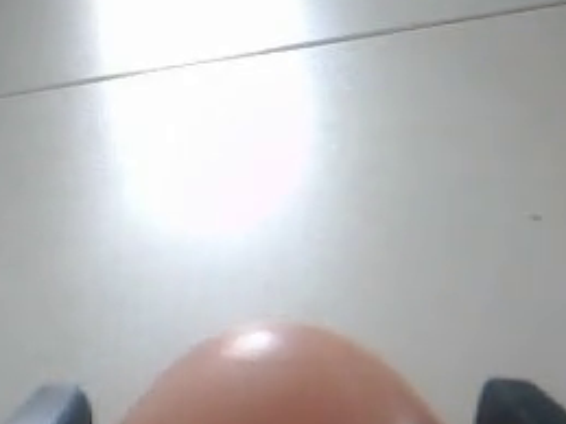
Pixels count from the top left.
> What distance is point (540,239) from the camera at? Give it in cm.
33.8 centimeters
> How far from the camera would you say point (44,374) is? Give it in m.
0.301 meters
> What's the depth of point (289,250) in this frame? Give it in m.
0.344 meters
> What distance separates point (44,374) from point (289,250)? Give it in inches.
3.5 inches
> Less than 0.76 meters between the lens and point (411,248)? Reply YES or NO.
YES
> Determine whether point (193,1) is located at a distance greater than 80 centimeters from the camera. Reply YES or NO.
NO
